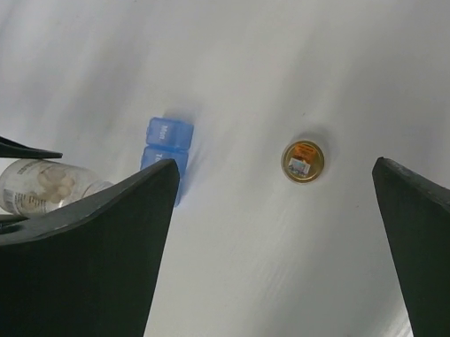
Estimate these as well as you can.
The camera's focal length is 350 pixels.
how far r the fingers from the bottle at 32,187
It's 9.7 inches.
